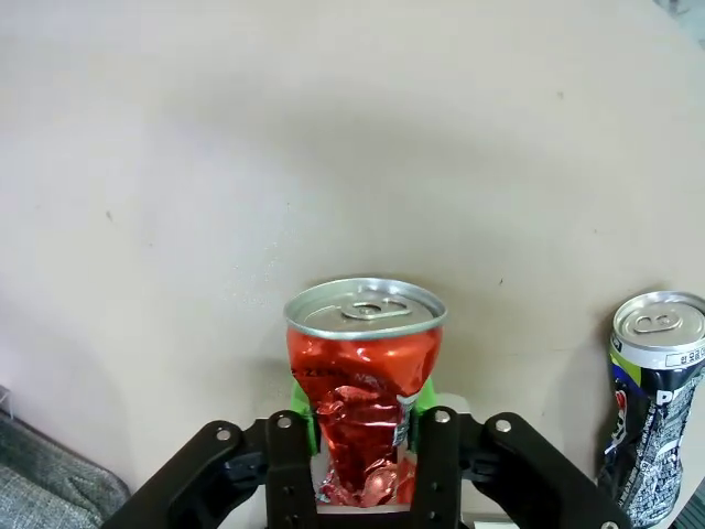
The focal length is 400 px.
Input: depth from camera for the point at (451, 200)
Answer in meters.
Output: 0.15 meters.
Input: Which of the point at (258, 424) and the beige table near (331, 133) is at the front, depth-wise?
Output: The point at (258, 424).
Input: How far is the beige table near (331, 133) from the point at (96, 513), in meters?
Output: 0.21 meters.
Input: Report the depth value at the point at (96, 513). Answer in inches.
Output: 6 inches.
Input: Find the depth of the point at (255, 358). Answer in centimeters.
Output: 16 centimeters.
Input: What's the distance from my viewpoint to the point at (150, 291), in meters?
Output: 0.15 meters.
